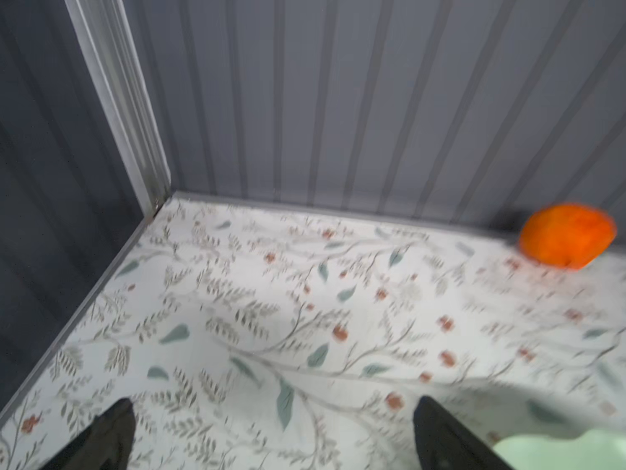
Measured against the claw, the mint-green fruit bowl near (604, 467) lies right.
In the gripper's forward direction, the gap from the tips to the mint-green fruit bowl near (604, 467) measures four centimetres.
